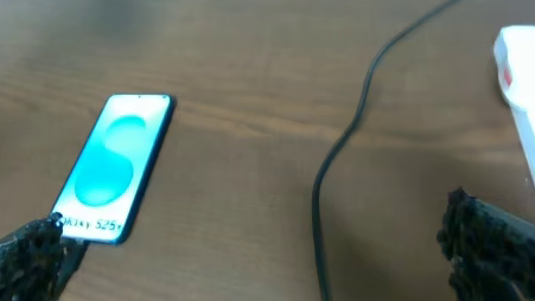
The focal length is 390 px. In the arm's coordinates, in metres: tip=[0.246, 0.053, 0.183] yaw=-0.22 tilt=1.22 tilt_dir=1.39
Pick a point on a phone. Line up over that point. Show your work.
Phone: at (97, 203)
Spot straight below the gripper: below the picture
Error right in the picture ≈ -0.140 m
Error up in the picture ≈ 0.127 m
Picture right, in the arm's axes = (cos(yaw), sin(yaw)) = (cos(-0.22), sin(-0.22)) = (0.976, -0.218)
Picture up, in the arm's axes = (-sin(yaw), cos(yaw)) = (0.218, 0.976)
Move = error right * picture right + error up * picture up = -0.140 * (0.976, -0.218) + 0.127 * (0.218, 0.976) = (-0.109, 0.154) m
Goal = tip + move = (0.246, 0.053) + (-0.109, 0.154) = (0.137, 0.207) m
Distance to move = sqrt((-0.109)^2 + 0.154^2) = 0.189 m
Lined up before the move (within 0.02 m)? 0.189 >= 0.02, so no
